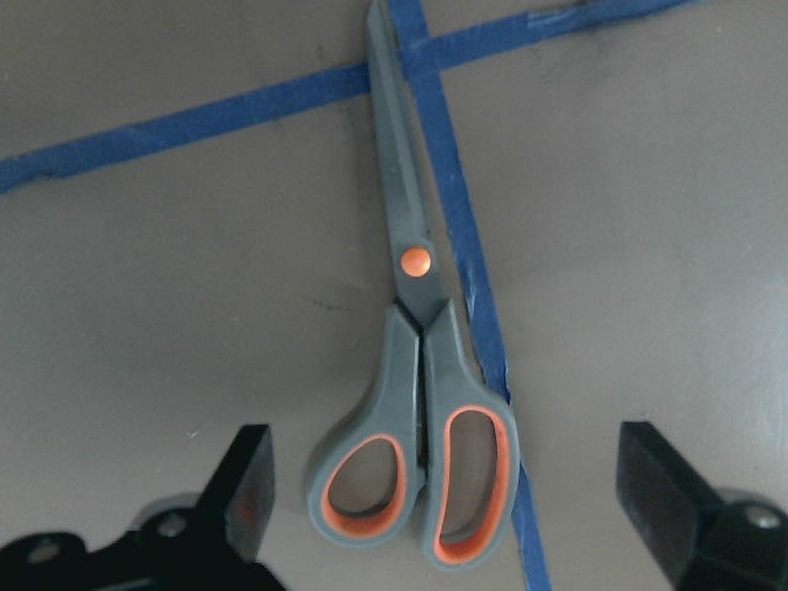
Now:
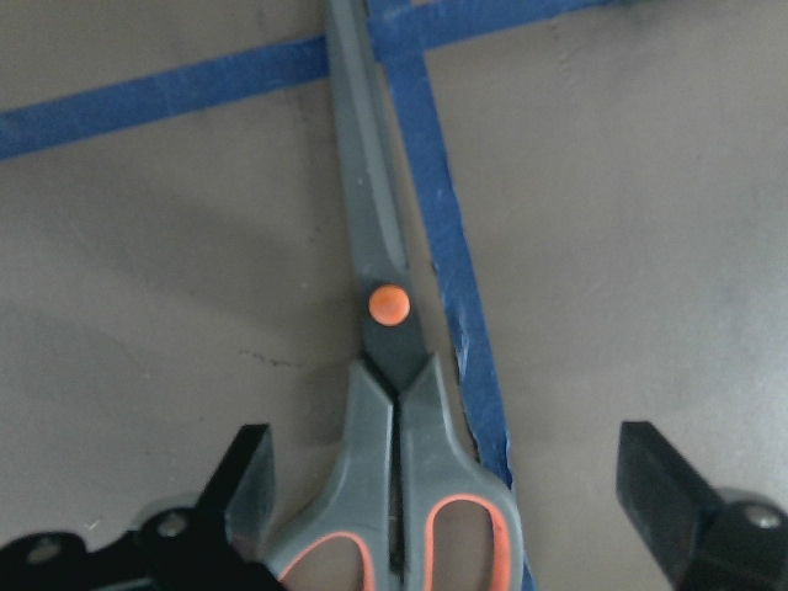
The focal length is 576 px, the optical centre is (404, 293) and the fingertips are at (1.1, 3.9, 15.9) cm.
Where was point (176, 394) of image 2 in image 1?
[256, 333]
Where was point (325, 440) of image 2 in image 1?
[367, 366]
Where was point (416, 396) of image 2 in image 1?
[436, 331]
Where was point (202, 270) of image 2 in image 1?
[276, 239]
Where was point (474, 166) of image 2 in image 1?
[478, 156]
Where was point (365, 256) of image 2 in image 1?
[397, 226]
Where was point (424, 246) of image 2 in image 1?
[441, 218]
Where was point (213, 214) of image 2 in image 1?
[285, 197]
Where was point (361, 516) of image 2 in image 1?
[395, 423]
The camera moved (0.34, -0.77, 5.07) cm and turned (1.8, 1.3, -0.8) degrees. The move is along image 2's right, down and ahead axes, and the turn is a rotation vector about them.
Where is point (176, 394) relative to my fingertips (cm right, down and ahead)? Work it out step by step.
In image 1: (256, 333)
Lens distortion: small
Without the rotation = (256, 333) rotated by (-1.8, -1.3, 0.8) degrees = (241, 349)
Disparity in x = 241 - 176 = 65 px
Pixels from centre = 241 - 404 = -163 px
Depth = (focal length × move right - pixels from centre × move ahead) / disparity = (576 × 0.34 - (-163) × 5.07) / 65 = (195.84 - (-826.41)) / 65 = 1022.25 / 65 = 15.7 cm
Right of the camera = (x - centre x) × depth / focal length = (176 - 404) × 15.7 / 576 = -6.2 cm
Down from the camera = (y - centre y) × depth / focal length = (394 - 293) × 15.7 / 576 = 2.8 cm
From the fingertips = (right, down, depth) - fingertips = (-6.2, 2.8, 15.7) - (1.1, 3.9, 15.9) = (-7.3, -1.1, -0.2) cm
Between the fingers? no
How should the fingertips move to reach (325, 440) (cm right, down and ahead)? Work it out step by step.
In image 1: (367, 366)
Lens distortion: small
Without the rotation = (367, 366) rotated by (-1.8, -1.3, 0.8) degrees = (353, 384)
Disparity in y = 384 - 440 = -56 px
Pixels from centre = 384 - 293 = 91 px
Depth = (focal length × move down - pixels from centre × move ahead) / disparity = (576 × (-0.77) - 91 × 5.07) / (-56) = (-443.52 - 461.37) / (-56) = -904.89 / (-56) = 16.2 cm
Right of the camera = (x - centre x) × depth / focal length = (325 - 404) × 16.2 / 576 = -2.2 cm
Down from the camera = (y - centre y) × depth / focal length = (440 - 293) × 16.2 / 576 = 4.1 cm
From the fingertips = (right, down, depth) - fingertips = (-2.2, 4.1, 16.2) - (1.1, 3.9, 15.9) = (-3.3, 0.2, 0.3) cm
Between the fingers? maybe
